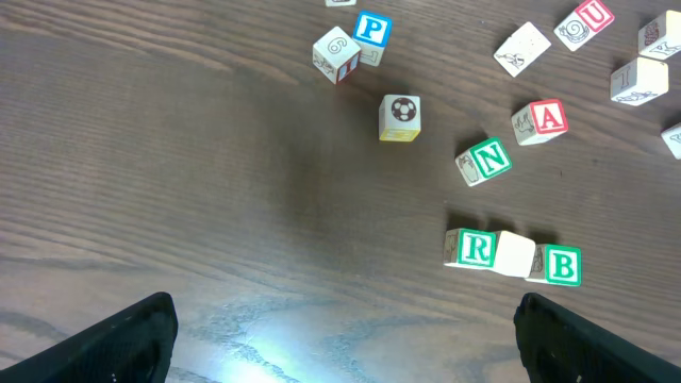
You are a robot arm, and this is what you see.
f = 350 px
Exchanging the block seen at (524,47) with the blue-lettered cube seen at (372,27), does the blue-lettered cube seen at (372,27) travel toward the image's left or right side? Right
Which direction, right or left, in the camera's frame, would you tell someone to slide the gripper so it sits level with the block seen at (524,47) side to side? Right
